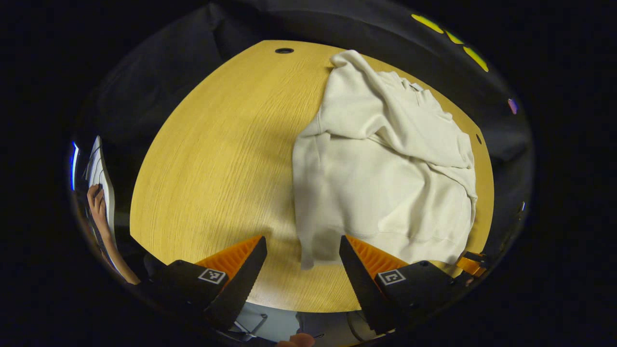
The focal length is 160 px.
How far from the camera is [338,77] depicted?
0.188 metres
